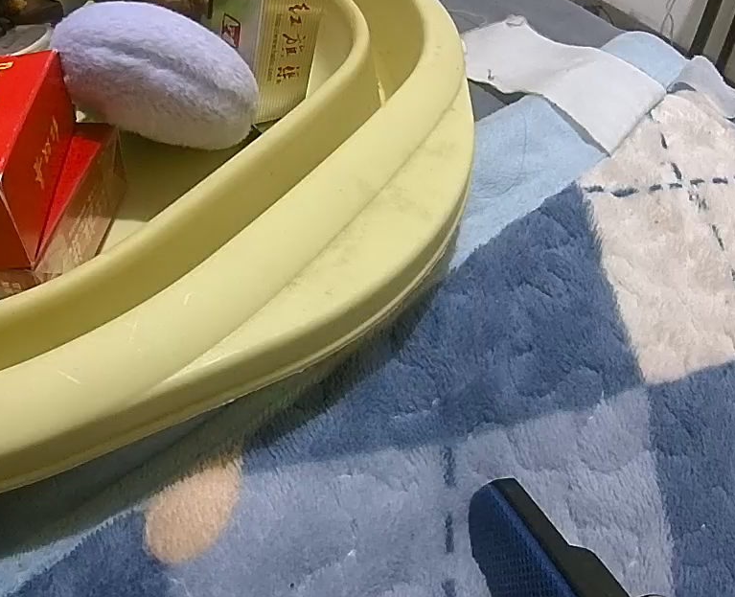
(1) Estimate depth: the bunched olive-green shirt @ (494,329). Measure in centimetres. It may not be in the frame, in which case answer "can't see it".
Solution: can't see it
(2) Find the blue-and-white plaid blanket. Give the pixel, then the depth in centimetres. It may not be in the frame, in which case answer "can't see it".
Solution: (651,354), 13.0 cm
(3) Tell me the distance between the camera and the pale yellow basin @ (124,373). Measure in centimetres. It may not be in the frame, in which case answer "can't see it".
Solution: Roughly 8.3 cm
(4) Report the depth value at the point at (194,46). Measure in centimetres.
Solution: Roughly 12.3 cm
